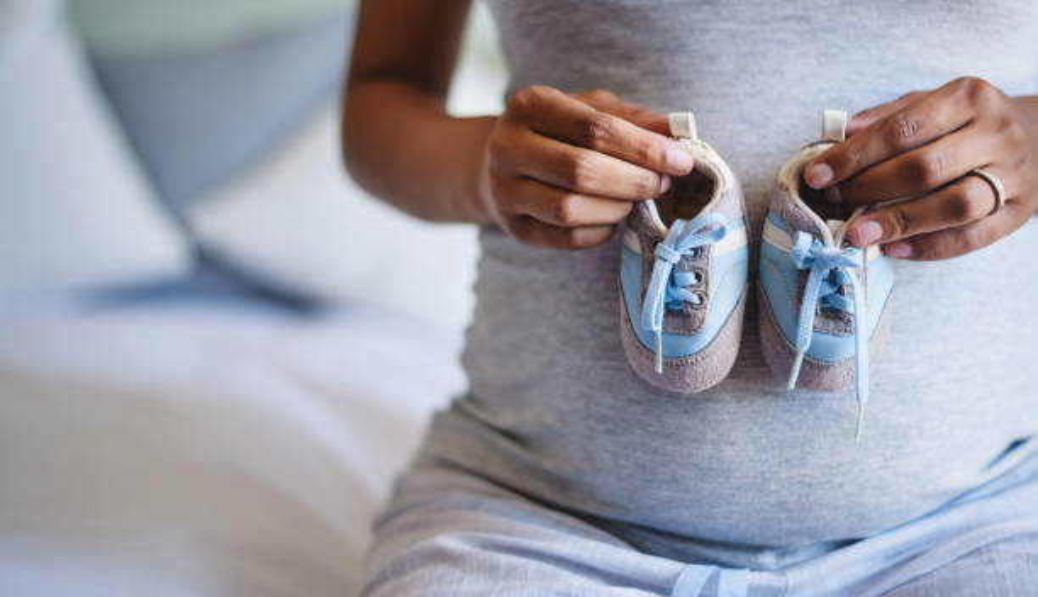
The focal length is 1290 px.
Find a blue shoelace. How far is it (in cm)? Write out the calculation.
Location: (831, 299)
Edges: (813, 236), (857, 440)
Size in the image = sqrt((857 - 813)^2 + (440 - 236)^2) = 209 px
Actual size: about 8.6 cm
Distance = focal length * actual size / size in the image = 1290 * 8.6 / 209 = 53.1 cm
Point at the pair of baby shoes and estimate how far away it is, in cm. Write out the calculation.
Location: (714, 280)
Edges: (623, 246), (887, 314)
Size in the image = sqrt((887 - 623)^2 + (314 - 246)^2) = 273 px
Actual size: about 11.5 cm
Distance = focal length * actual size / size in the image = 1290 * 11.5 / 273 = 54.3 cm
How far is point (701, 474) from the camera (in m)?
0.57
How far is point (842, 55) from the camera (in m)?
0.57
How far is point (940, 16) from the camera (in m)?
0.57
